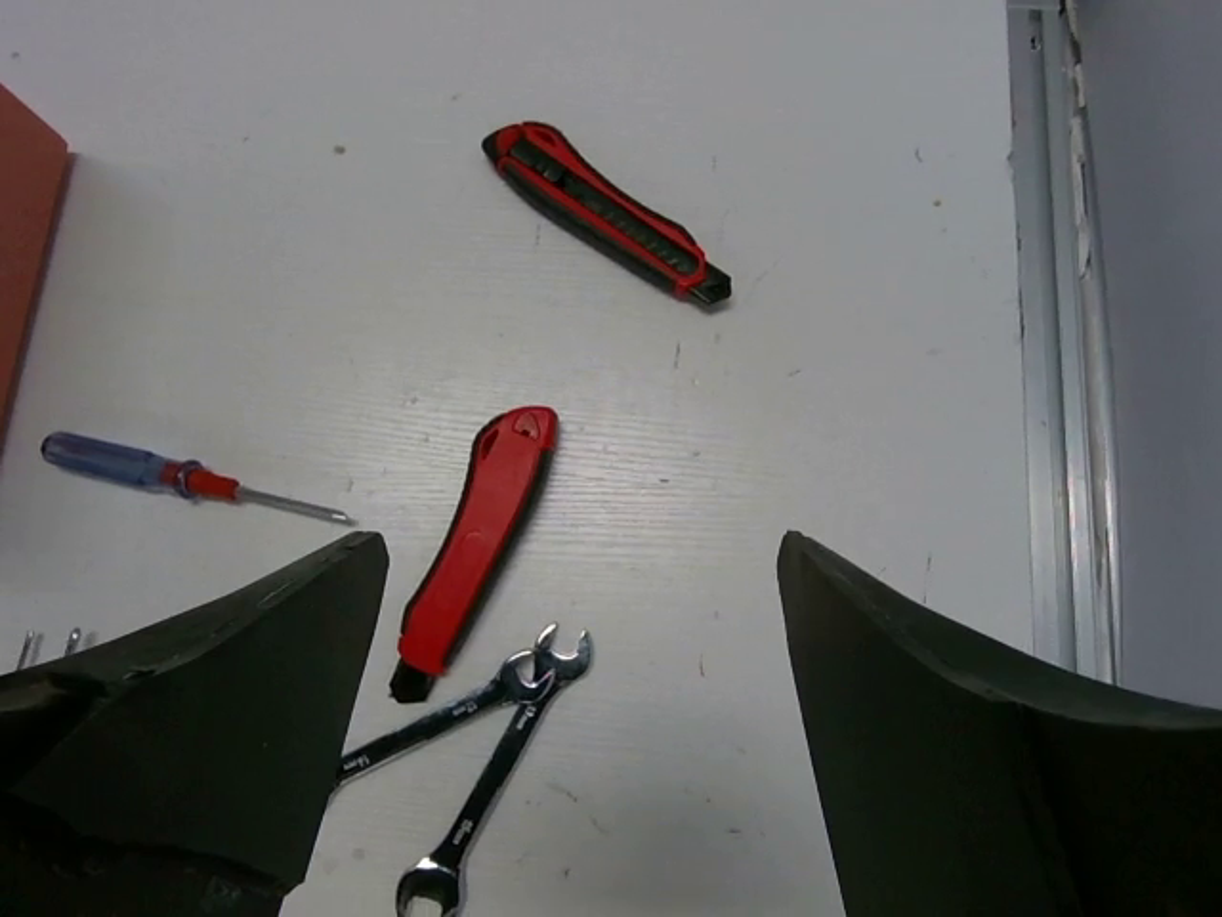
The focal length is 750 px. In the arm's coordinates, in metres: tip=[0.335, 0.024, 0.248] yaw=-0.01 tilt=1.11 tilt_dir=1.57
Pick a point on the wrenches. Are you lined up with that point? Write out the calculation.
Wrenches: at (501, 759)
Where the gripper would land if it went straight down: (606, 607)
Gap right in the image ≈ -0.049 m
Gap up in the image ≈ -0.073 m
Image right, in the arm's axes = (cos(yaw), sin(yaw)) = (cos(-0.01), sin(-0.01)) = (1.000, -0.010)
Image up, in the arm's axes = (-sin(yaw), cos(yaw)) = (0.010, 1.000)
Move = gap right · image right + gap up · image up = -0.049 · (1.000, -0.010) + (-0.073) · (0.010, 1.000) = (-0.050, -0.073) m
Goal = tip + move = (0.335, 0.024) + (-0.050, -0.073) = (0.285, -0.049) m
Distance to move = √((-0.050)² + (-0.073)²) = 0.088 m
Lined up (within 0.02 m)? 0.088 ≥ 0.02, so no
